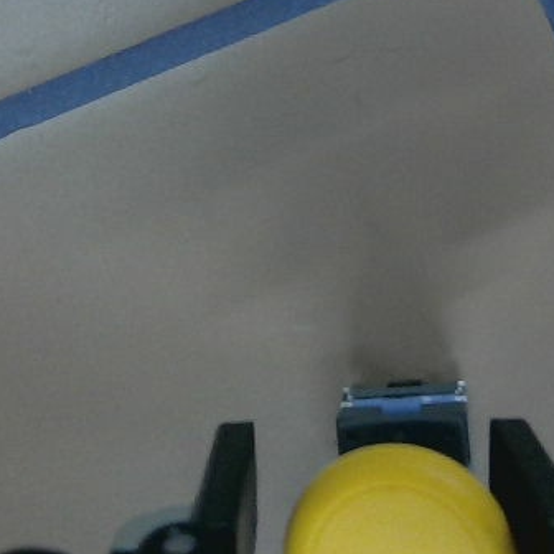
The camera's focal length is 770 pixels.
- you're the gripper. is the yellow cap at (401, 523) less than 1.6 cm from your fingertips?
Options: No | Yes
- No
